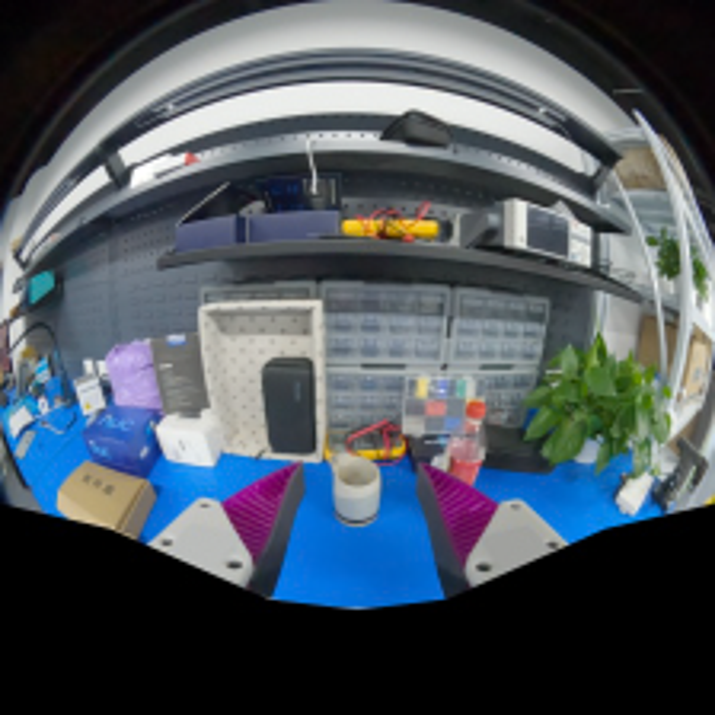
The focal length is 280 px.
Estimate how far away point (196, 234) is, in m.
0.441
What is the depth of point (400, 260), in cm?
69.9
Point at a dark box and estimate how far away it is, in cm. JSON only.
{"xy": [292, 406], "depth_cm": 54.5}
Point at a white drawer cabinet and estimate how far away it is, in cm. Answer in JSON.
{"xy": [384, 327], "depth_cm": 59.2}
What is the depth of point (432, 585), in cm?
29.2
